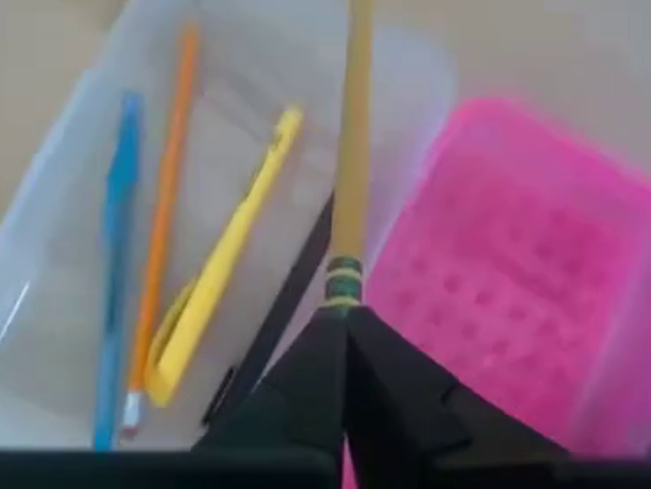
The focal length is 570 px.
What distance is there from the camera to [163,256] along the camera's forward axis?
0.794 feet

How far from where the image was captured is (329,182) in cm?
25.8

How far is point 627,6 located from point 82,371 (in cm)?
28.7

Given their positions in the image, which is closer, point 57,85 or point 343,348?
point 343,348

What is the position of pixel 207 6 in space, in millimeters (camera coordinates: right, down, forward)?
(-53, -106, 251)

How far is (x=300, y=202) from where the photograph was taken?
0.256m

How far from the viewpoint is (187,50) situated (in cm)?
24.8

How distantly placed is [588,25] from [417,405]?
0.244 meters

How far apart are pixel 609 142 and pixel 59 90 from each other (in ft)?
0.786

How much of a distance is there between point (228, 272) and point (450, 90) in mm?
125

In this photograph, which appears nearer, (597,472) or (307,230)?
(597,472)

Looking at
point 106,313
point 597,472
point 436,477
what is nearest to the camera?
point 597,472

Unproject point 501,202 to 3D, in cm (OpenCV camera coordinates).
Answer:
(7.7, -1.9, 25.8)

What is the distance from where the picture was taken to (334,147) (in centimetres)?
25.9

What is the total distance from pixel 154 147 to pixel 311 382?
19.7cm

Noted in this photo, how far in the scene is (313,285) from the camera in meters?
0.253

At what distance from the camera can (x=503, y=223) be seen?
10.22 inches

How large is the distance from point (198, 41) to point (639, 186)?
0.678 feet

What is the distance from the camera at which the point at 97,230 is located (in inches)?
9.48

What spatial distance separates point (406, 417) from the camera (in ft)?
0.217

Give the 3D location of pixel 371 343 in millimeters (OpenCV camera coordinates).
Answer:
(7, 15, 87)

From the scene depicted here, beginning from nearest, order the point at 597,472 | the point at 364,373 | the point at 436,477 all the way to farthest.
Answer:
1. the point at 597,472
2. the point at 436,477
3. the point at 364,373

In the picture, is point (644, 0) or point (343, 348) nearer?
point (343, 348)
